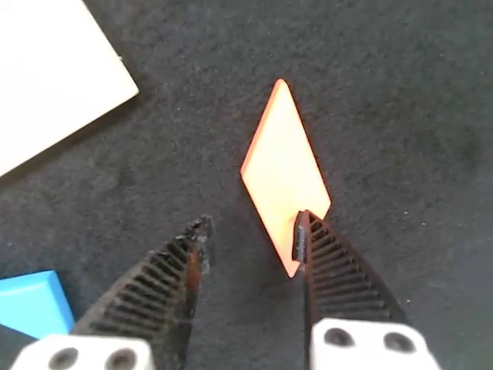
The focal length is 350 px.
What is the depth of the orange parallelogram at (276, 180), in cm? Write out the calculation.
Actual size ~ 2.9 cm
Edge pixels: (248, 191), (317, 166)
Size in pixels = sqrt((317 - 248)**2 + (191 - 166)**2) = 73 px
Depth = focal length * actual size / size in pixels = 350 * 2.9 / 73 = 13.9 cm
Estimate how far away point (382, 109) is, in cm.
13.2
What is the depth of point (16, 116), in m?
0.109
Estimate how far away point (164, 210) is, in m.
0.132
